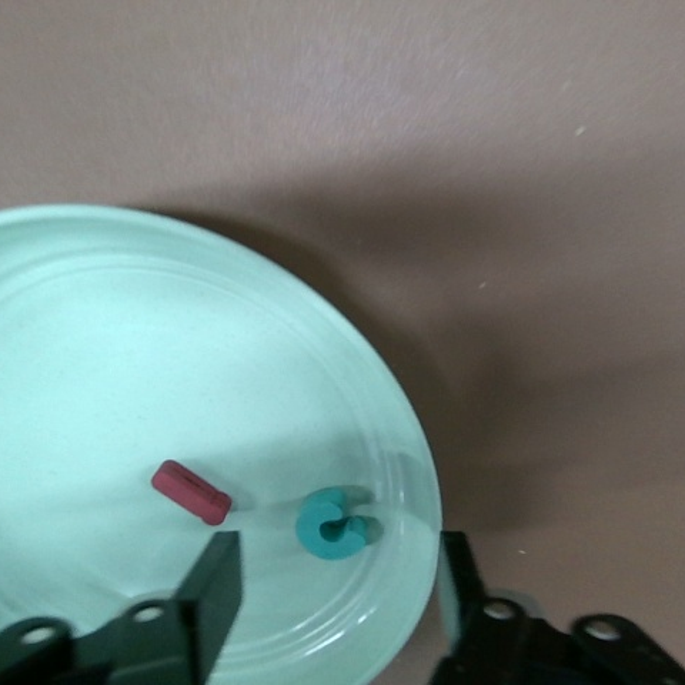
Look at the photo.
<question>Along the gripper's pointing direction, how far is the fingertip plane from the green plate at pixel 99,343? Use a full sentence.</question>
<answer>The approach depth from the fingertips to the green plate at pixel 99,343 is about 1.1 centimetres.</answer>
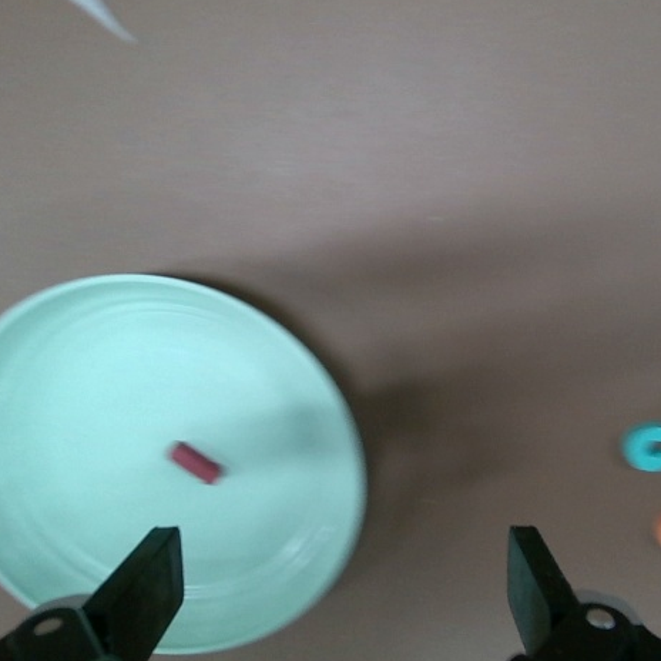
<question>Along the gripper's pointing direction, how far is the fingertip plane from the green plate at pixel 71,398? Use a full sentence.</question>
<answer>The approach depth from the fingertips to the green plate at pixel 71,398 is about 10.3 centimetres.</answer>
